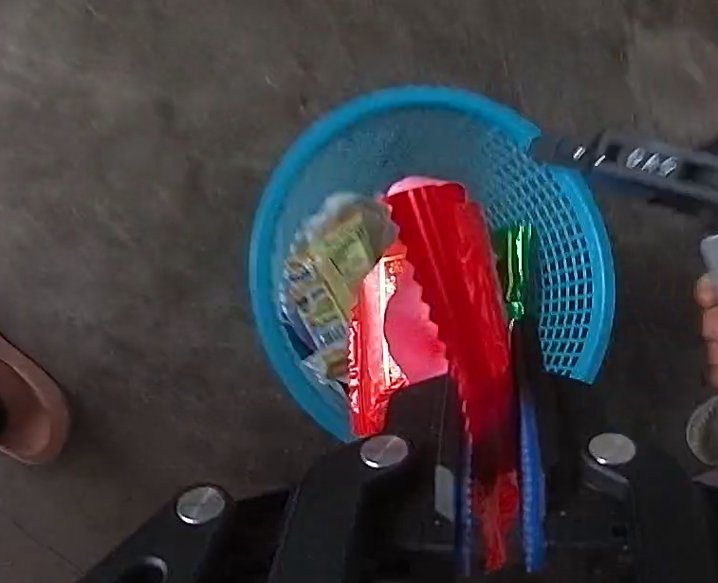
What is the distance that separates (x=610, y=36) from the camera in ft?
2.348

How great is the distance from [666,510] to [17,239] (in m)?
0.605

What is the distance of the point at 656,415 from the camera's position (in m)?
0.672

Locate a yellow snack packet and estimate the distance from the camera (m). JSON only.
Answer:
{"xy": [332, 265], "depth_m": 0.485}

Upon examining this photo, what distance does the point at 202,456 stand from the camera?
1.823 ft

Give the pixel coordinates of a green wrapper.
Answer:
(514, 263)

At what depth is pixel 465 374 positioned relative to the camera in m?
0.110

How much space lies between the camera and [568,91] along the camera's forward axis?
0.688 metres

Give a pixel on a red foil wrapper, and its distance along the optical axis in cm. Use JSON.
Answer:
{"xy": [457, 310], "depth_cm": 10.8}

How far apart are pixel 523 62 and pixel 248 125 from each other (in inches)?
13.91

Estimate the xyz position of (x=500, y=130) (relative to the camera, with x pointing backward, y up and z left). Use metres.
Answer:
(-0.417, 0.120, -0.105)

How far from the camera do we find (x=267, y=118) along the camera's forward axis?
0.593 metres

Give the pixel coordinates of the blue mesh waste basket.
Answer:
(564, 291)

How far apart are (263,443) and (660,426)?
48.8cm

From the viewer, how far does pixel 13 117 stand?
1.730 ft

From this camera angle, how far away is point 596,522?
3.24 inches

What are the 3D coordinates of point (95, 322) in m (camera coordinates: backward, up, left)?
(-0.540, -0.039, 0.263)

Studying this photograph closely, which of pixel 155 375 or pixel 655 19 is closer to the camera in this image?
pixel 155 375

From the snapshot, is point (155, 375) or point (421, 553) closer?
point (421, 553)

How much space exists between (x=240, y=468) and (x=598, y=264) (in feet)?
1.287

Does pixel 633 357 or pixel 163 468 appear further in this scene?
pixel 633 357
